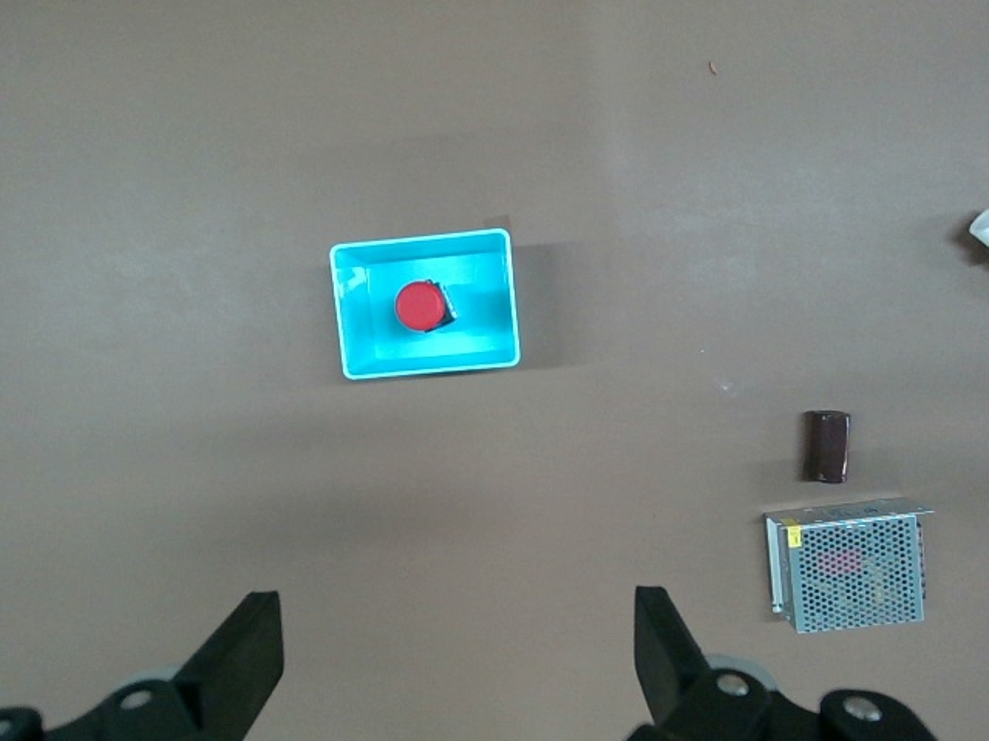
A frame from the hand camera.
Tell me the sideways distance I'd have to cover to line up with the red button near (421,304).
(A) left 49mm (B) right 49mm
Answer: (A)
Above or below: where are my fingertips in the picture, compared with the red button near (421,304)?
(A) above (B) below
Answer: (B)
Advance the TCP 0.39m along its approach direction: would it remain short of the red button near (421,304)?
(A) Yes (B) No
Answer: (B)
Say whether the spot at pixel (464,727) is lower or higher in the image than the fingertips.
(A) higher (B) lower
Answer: (B)
